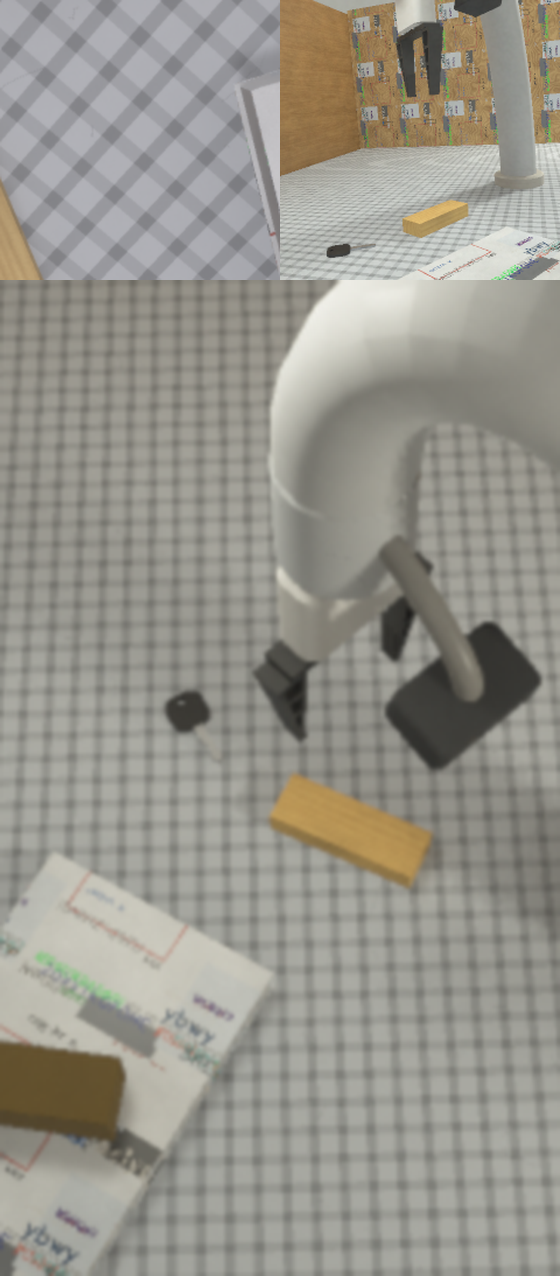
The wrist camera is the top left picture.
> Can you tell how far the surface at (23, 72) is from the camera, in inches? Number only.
11.0
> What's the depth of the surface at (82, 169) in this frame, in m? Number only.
0.290
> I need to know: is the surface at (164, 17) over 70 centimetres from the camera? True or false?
False.
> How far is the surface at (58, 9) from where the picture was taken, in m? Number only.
0.278
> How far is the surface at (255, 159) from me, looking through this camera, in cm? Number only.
30.2
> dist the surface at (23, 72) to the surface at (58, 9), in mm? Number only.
26
